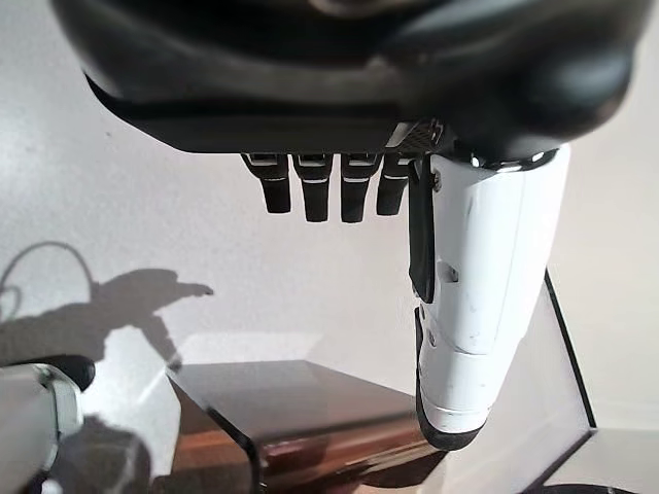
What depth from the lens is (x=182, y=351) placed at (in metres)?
0.540

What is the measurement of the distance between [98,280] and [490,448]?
1042 millimetres

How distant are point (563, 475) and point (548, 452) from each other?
88 millimetres

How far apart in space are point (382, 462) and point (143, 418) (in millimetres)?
365

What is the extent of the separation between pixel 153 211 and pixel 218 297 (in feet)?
0.610

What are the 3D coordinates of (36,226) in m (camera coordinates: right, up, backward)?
(-0.427, 0.022, -0.478)

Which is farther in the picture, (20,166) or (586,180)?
(586,180)

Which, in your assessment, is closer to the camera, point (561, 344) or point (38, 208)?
point (38, 208)

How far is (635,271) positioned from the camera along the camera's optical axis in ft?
4.134

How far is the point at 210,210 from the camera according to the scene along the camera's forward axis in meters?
0.646

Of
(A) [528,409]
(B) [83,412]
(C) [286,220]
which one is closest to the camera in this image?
(B) [83,412]

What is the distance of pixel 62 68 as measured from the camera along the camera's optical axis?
1.880 ft

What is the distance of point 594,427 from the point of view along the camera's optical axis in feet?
4.518

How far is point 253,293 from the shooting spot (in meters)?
0.647

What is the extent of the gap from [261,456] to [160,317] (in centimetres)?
37.0

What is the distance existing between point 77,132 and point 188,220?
0.716 feet

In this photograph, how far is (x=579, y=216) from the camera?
137.9cm

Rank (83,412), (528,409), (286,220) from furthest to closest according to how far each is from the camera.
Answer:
(528,409) > (286,220) > (83,412)

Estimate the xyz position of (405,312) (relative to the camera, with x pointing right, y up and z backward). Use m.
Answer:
(0.183, -0.188, -0.899)

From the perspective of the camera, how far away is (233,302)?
61.8cm

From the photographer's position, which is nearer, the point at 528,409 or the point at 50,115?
the point at 50,115

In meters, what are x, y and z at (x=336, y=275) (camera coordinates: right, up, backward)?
(-0.002, -0.079, -0.796)

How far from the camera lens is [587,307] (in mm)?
1373
